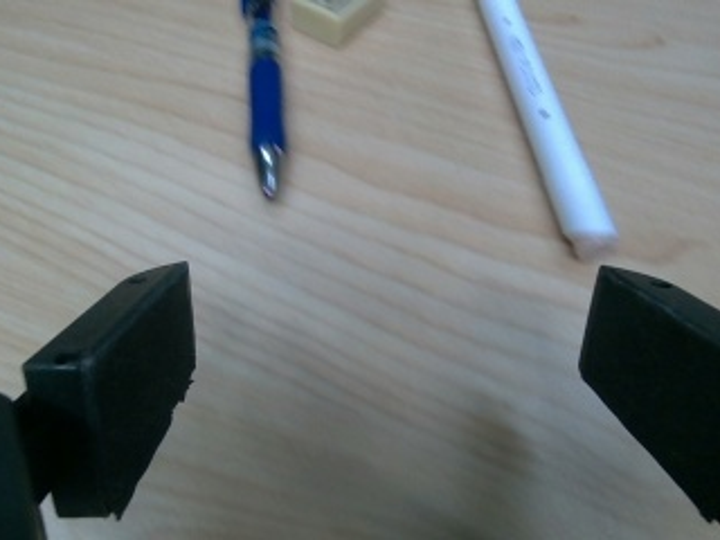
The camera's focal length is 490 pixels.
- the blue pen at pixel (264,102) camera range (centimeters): 15.4
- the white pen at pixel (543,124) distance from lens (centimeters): 15.5
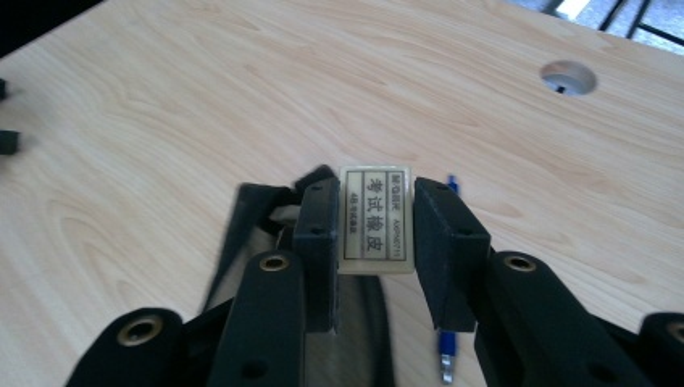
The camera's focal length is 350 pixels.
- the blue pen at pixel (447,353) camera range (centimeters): 21.1
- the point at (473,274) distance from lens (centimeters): 7.7
